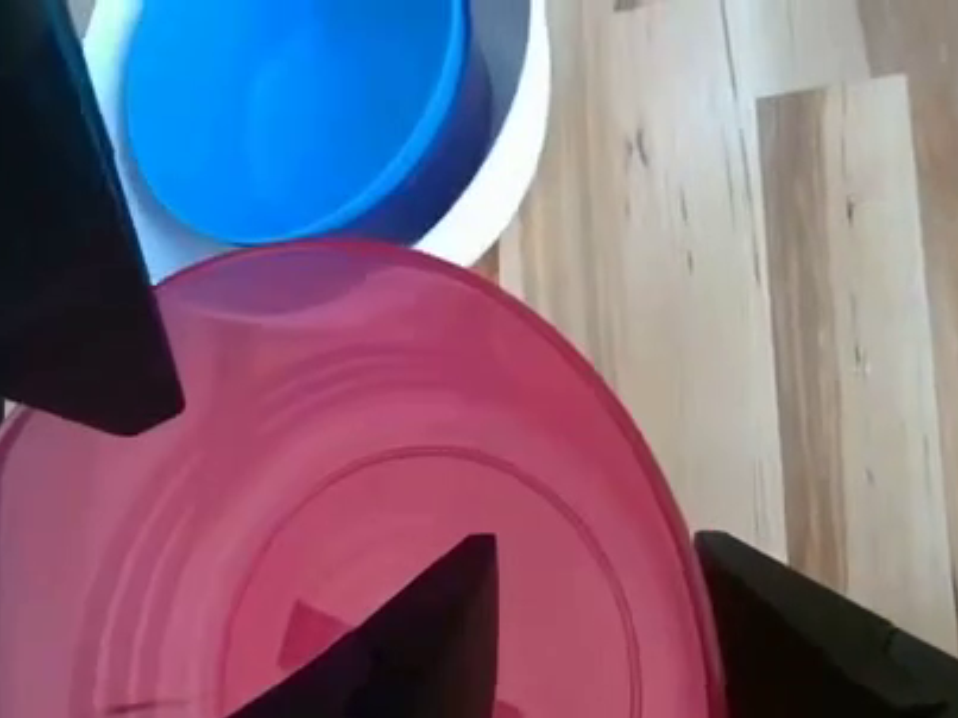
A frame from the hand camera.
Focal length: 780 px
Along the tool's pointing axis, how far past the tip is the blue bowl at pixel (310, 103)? 20.4 centimetres
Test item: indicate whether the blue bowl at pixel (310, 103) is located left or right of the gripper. Left
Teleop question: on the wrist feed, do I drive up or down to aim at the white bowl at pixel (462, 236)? Up
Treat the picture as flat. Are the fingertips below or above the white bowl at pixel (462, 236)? Below
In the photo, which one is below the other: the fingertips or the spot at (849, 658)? The spot at (849, 658)
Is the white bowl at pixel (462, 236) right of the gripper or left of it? Left
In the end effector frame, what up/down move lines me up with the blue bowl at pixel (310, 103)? Up 6.8 centimetres
